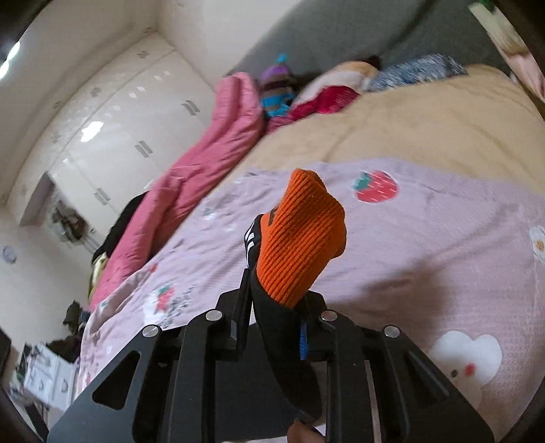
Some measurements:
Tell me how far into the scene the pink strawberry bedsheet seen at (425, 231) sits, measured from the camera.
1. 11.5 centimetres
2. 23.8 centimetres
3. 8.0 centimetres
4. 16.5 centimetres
4
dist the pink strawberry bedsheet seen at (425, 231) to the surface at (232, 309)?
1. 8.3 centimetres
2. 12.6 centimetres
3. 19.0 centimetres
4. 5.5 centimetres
3
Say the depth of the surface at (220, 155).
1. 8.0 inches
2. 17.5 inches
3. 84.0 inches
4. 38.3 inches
4
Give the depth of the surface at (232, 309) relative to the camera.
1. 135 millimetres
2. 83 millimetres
2
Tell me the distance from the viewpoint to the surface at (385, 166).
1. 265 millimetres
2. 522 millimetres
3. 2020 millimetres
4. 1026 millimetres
1
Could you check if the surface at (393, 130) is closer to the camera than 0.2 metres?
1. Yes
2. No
2
